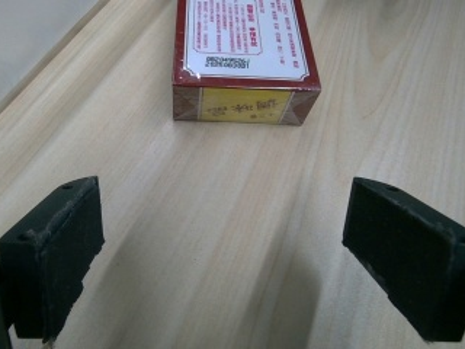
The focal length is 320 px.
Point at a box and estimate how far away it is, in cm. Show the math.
Location: (246, 80)
Edge pixels: (175, 62), (314, 62)
Size in the image = 314 - 175 = 139 px
Physical size ≈ 5.7 cm
Depth = focal length * physical size / size in the image = 320 * 5.7 / 139 = 13.1 cm
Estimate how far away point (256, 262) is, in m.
0.12
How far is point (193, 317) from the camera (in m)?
0.10
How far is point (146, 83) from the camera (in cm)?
15.1
